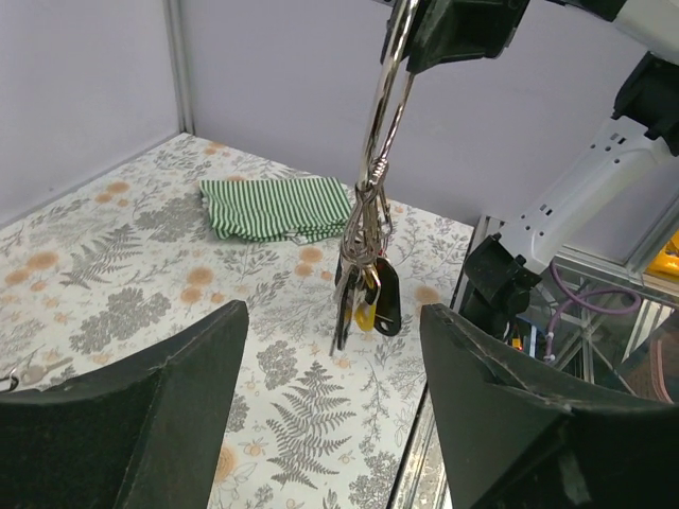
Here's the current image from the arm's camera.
i need the depth for the spot at (453, 267)
Use mm. Format: JSON
Answer:
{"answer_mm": 723}
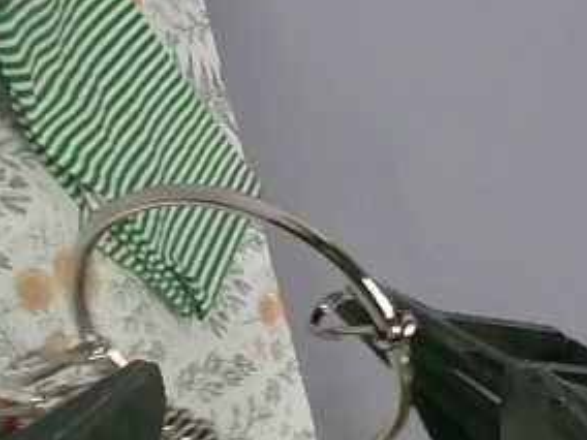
i need the depth for the spot at (46, 294)
Use mm. Format: JSON
Answer:
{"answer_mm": 529}
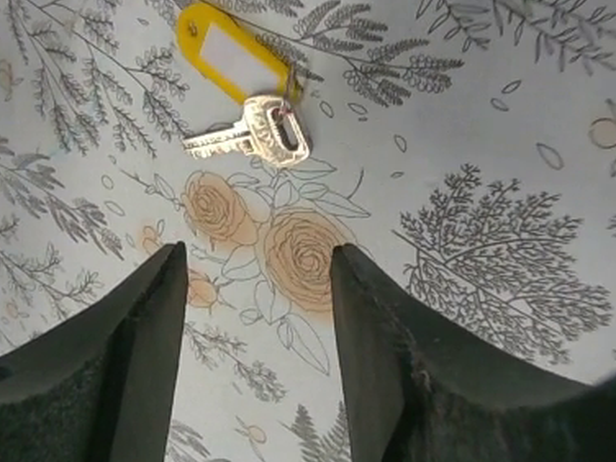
i need the depth for the spot at (336, 33)
Use mm. Format: JSON
Answer:
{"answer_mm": 180}
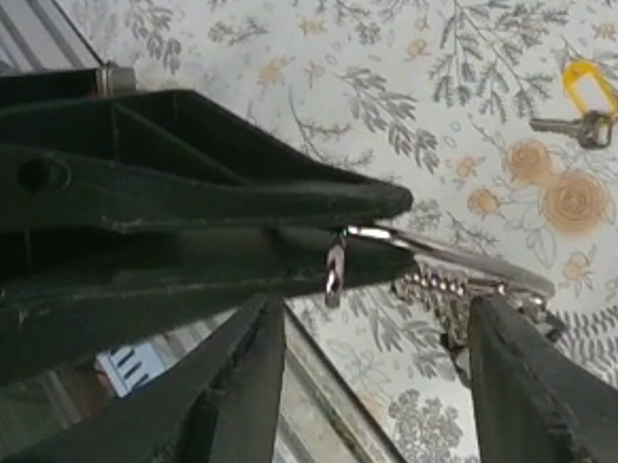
i need the depth for the spot at (187, 255)
Use mm. Format: JSON
Answer:
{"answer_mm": 198}
